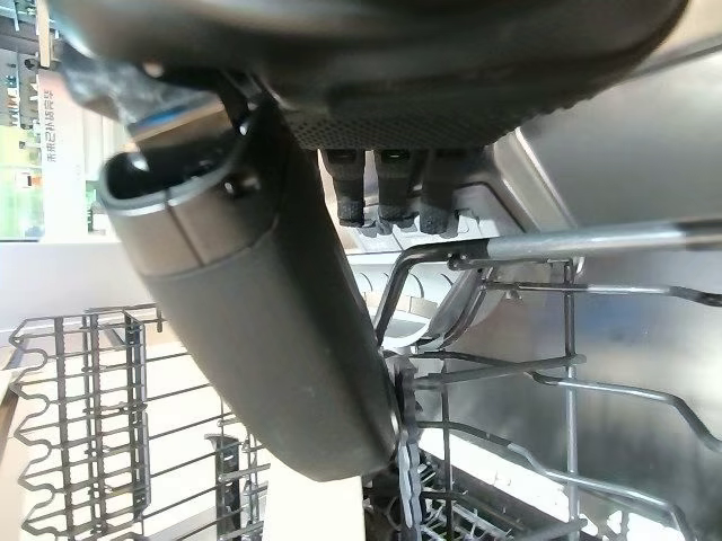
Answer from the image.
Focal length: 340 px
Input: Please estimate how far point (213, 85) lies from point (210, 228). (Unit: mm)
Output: 22 mm
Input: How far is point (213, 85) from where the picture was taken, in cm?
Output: 5.2 cm
